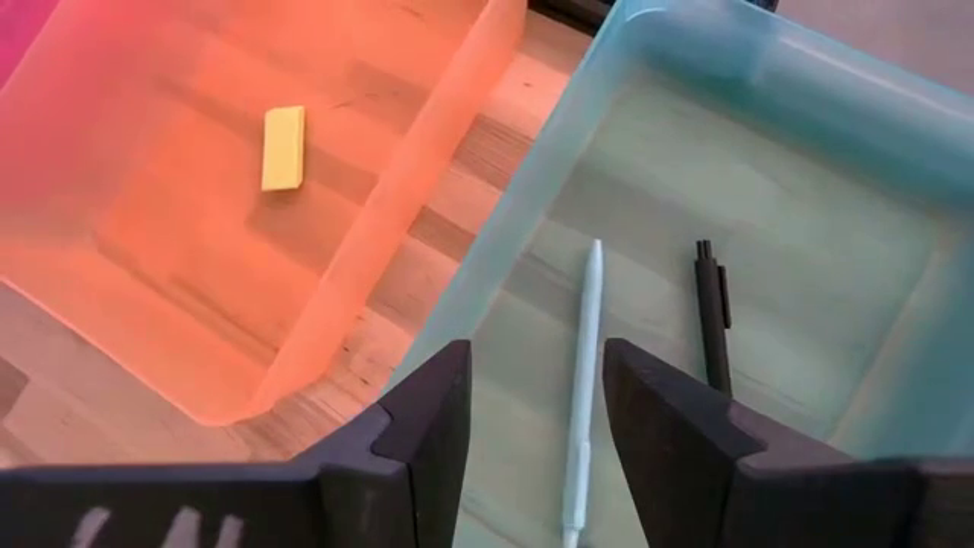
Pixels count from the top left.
How far off is the black pen located at (x=709, y=311) from whoever took this picture? [m]
0.233 m.
i wonder if the yellow eraser located at (x=285, y=148) is wider than 0.01 m
Yes.
Range to the pale pen located at (x=583, y=379)? [m]
0.239 m.
